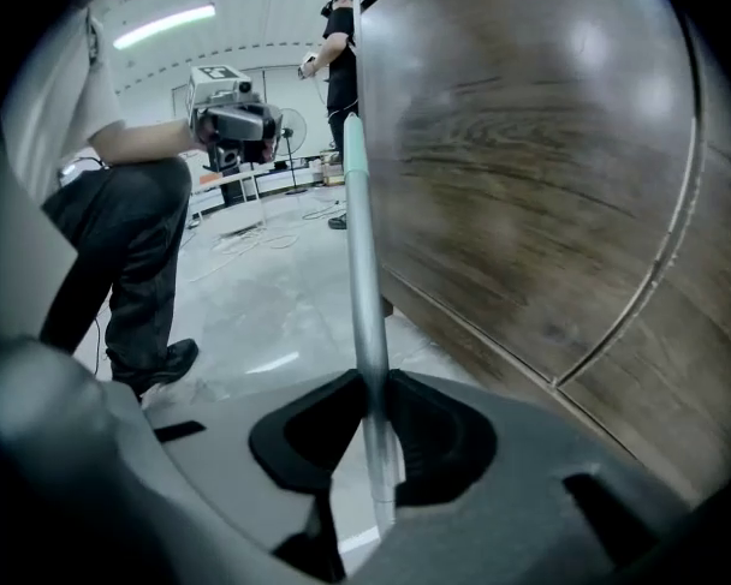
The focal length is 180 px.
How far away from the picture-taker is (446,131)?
14.2 cm

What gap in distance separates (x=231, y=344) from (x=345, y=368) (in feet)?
1.185

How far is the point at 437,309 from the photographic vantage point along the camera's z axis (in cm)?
28.3

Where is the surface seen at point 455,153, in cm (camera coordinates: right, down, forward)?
(9.4, -14.7, 14.9)

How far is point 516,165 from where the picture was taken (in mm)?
106

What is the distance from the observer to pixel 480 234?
17.0 centimetres

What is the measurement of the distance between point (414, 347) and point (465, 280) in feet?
0.955

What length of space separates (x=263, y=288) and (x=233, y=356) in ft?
1.035

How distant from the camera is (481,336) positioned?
0.221 metres

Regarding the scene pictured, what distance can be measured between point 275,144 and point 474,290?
0.340 metres

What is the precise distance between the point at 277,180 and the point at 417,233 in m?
4.321

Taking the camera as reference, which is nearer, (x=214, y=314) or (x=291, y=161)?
(x=214, y=314)

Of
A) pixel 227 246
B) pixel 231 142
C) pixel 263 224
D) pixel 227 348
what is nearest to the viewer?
pixel 231 142

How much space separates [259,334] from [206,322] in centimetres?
25.8

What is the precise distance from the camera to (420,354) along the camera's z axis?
17.30 inches

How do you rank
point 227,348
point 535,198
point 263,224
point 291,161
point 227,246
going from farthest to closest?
point 291,161
point 263,224
point 227,246
point 227,348
point 535,198

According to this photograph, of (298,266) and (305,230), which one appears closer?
(298,266)

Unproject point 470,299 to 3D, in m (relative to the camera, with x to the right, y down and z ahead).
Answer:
(0.137, 0.011, 0.217)

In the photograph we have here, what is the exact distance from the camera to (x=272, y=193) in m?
3.400

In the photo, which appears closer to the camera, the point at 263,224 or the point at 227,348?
the point at 227,348

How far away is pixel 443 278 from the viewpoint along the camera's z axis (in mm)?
246

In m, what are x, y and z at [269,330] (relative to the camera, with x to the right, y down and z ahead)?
(-0.291, 0.119, 0.518)

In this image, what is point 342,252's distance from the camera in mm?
895
